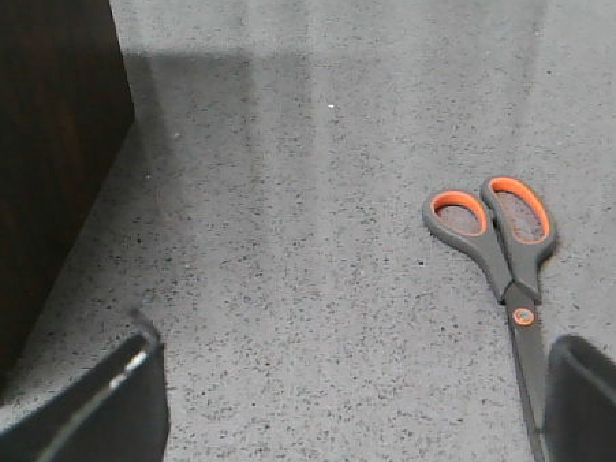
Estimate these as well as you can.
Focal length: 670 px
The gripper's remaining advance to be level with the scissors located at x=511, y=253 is 0.25 m.
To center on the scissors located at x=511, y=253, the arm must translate right.
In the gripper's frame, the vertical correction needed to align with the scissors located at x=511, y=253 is 0.09 m down.
